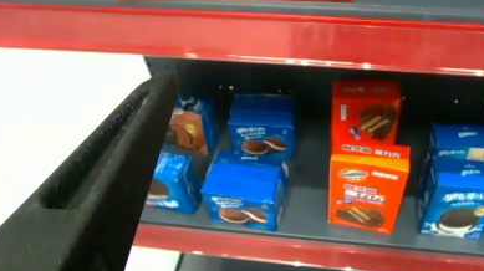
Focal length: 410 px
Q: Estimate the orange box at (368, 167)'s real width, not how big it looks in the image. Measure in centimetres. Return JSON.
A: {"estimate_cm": 11.3}
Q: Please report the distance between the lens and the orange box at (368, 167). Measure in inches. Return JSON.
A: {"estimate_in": 24.2}
